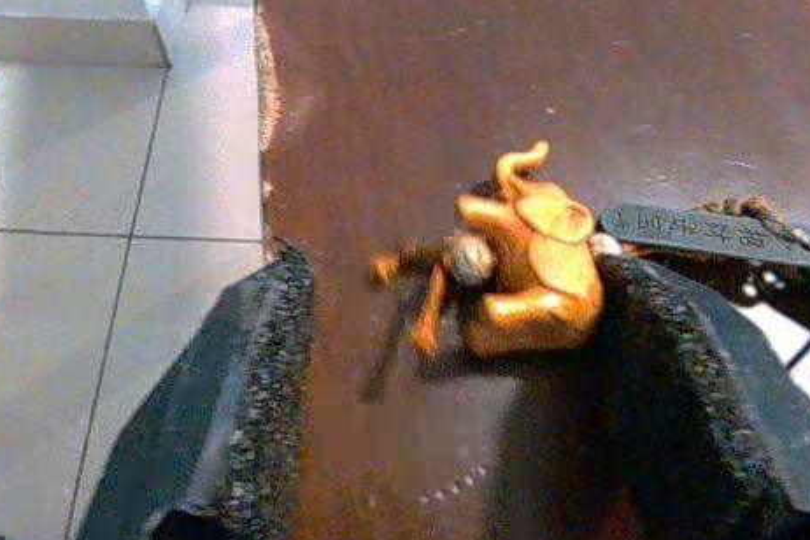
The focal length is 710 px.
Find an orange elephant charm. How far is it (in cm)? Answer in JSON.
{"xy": [521, 251], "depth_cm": 10.4}
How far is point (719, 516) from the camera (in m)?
0.070
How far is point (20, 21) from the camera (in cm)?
84.1
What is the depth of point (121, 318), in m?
0.804
